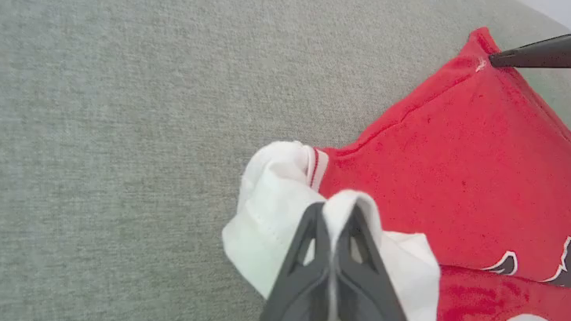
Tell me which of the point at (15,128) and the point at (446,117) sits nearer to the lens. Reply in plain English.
The point at (15,128), it seems.
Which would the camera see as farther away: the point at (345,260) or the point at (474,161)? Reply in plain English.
The point at (474,161).
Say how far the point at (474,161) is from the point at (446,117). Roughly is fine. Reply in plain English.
About 3 centimeters, straight-line.
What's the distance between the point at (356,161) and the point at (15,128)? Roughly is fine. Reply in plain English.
Best guess: 14 centimeters.
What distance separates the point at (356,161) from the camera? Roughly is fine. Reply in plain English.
20 centimeters from the camera.
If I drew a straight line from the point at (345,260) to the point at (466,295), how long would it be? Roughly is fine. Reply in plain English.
Somewhere around 16 centimeters.
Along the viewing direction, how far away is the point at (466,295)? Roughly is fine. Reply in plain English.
Its depth is about 20 centimeters.
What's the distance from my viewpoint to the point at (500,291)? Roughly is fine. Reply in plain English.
Close to 21 centimeters.
